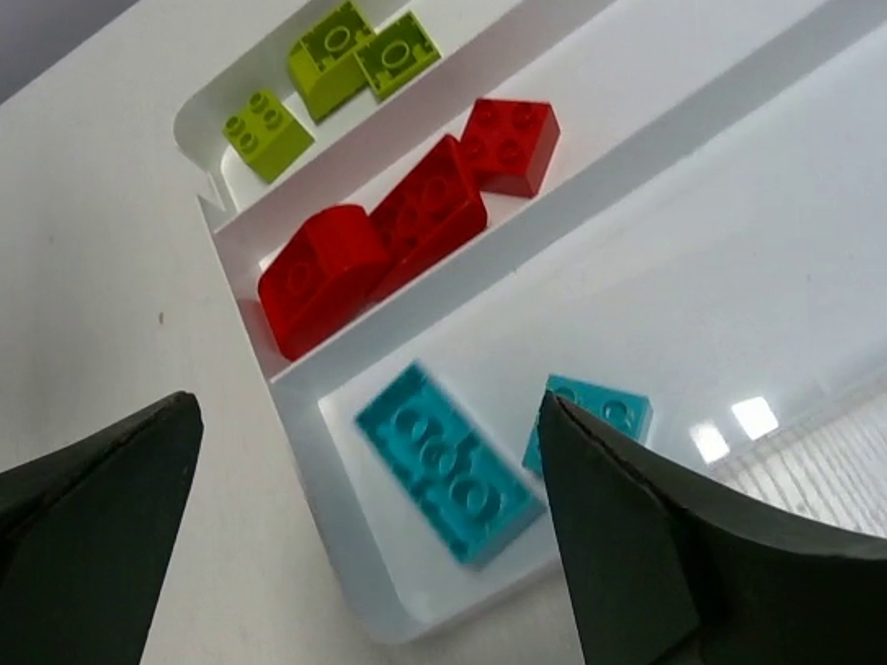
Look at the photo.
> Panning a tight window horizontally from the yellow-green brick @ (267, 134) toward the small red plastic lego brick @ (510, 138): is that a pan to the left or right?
right
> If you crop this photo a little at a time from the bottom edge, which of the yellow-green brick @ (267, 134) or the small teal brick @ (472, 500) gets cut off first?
the small teal brick
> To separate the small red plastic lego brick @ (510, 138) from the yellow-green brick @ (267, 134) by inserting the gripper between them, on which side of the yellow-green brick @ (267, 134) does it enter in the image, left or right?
right
